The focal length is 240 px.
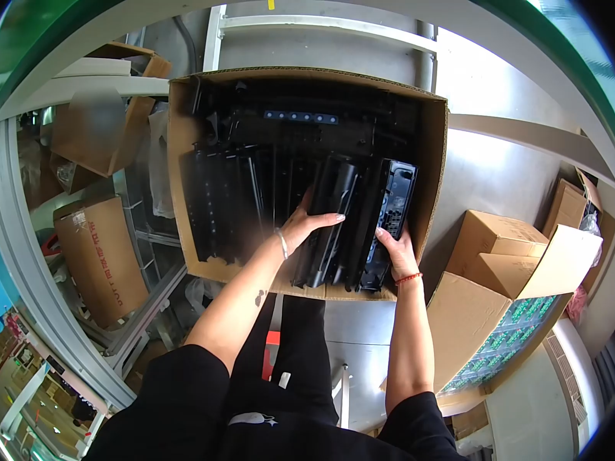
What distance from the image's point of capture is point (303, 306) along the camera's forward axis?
596 millimetres

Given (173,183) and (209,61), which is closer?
(173,183)

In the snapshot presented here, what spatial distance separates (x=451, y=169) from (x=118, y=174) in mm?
1336

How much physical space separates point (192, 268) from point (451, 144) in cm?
94.2

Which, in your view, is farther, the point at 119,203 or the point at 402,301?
the point at 119,203

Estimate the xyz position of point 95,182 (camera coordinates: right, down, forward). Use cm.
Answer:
(-102.0, -23.8, 77.9)

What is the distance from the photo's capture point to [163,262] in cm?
114.1

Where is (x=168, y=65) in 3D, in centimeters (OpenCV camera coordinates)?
(-44.4, -55.2, 53.3)

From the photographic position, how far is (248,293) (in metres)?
0.32

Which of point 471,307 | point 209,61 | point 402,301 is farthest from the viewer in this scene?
point 209,61

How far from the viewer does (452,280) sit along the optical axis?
560 millimetres

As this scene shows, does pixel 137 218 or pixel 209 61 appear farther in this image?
pixel 137 218

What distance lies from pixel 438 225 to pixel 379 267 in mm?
629

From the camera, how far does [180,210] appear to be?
0.42m

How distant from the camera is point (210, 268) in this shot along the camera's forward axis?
487mm

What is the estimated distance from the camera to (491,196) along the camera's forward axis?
792 millimetres

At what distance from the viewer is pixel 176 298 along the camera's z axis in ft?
3.69

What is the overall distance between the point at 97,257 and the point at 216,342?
0.79 m

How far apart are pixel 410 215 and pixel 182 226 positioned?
0.46m

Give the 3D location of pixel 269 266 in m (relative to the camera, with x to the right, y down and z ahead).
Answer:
(-0.058, 0.055, 0.357)

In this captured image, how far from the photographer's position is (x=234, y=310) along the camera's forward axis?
299 mm

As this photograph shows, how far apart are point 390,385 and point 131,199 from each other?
3.468 ft

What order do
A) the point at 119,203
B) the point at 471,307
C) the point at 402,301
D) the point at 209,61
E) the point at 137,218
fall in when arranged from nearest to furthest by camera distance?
the point at 402,301 → the point at 471,307 → the point at 209,61 → the point at 119,203 → the point at 137,218
